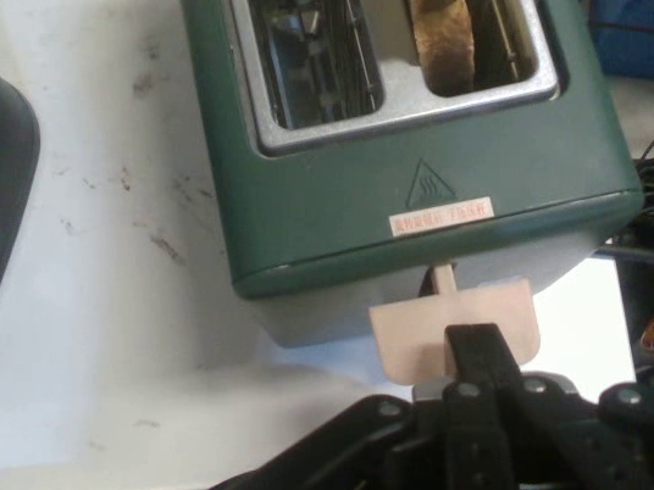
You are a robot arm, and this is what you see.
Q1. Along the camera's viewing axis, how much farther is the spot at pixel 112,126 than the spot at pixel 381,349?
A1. 7.2 inches farther.

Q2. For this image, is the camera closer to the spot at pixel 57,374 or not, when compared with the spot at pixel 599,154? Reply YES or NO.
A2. NO

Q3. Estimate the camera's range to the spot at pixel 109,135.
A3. The camera is 15.8 inches from the spot at pixel 109,135.

